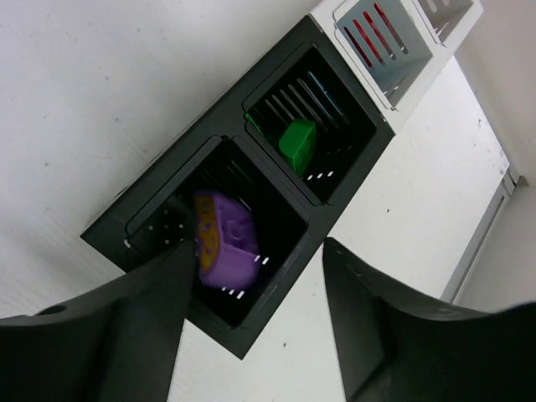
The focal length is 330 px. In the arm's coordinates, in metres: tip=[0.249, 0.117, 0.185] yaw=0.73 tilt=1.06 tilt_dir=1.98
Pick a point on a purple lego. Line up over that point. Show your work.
Purple lego: at (228, 247)
Going straight down, the gripper lands at: (225, 244)
Gap right in the image ~ 0.003 m
Gap up in the image ~ -0.001 m
Image right, in the arm's axes = (cos(yaw), sin(yaw)) = (cos(0.73), sin(0.73)) = (0.745, 0.667)
Image up, in the arm's axes = (-sin(yaw), cos(yaw)) = (-0.667, 0.745)
Move = gap right * image right + gap up * image up = 0.003 * (0.745, 0.667) + (-0.001) * (-0.667, 0.745) = (0.003, 0.001) m
Goal = tip + move = (0.249, 0.117) + (0.003, 0.001) = (0.252, 0.118) m
Length of the move = sqrt(0.003**2 + 0.001**2) = 0.003 m
Lined up before moving (within 0.02 m)? 0.003 < 0.02, so yes
